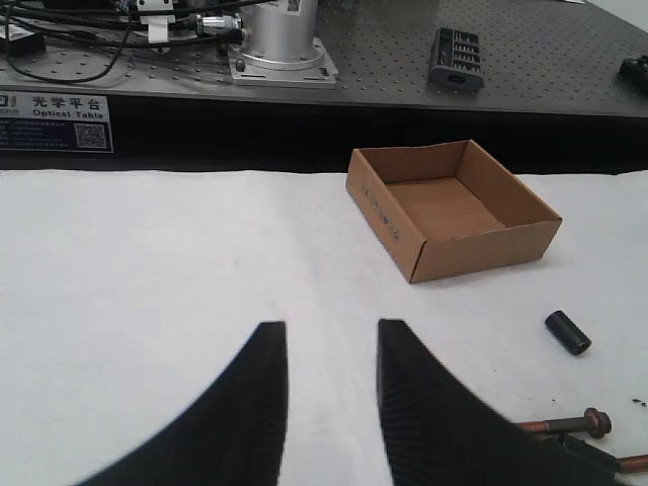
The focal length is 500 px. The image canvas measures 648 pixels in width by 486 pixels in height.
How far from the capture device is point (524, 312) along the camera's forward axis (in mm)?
500

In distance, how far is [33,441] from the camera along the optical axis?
0.341 m

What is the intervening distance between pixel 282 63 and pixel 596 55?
0.675m

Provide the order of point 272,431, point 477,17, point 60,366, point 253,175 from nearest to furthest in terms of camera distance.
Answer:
1. point 272,431
2. point 60,366
3. point 253,175
4. point 477,17

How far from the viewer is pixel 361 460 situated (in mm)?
357

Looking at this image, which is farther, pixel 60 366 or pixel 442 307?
pixel 442 307

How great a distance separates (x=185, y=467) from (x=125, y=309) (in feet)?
1.372

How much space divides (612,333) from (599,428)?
145 mm

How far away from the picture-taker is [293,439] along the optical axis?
360mm

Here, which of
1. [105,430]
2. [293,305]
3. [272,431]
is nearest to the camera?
[272,431]

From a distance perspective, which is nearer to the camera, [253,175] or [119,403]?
[119,403]

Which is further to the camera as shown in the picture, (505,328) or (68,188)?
(68,188)

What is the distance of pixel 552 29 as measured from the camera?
1.140m

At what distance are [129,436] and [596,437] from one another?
33.9 cm

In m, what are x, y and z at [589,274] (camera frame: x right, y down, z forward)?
(0.290, 0.058, 0.552)

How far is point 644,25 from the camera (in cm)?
124.7

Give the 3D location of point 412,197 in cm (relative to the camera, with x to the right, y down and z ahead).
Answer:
(10.9, -2.9, 61.7)

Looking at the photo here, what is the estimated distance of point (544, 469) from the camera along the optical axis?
61 millimetres

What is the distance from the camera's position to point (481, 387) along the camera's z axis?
1.368 ft

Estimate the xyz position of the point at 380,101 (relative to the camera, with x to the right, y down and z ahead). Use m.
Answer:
(0.075, -0.162, 0.676)

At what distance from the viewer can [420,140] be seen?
71.1cm

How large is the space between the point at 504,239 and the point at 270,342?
0.441 m

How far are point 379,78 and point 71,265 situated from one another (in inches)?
19.43
